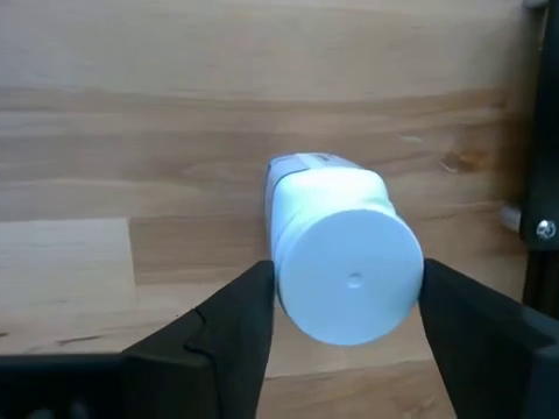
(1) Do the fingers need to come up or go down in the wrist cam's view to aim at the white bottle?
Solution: up
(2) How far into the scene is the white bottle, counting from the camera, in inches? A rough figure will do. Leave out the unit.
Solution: 4
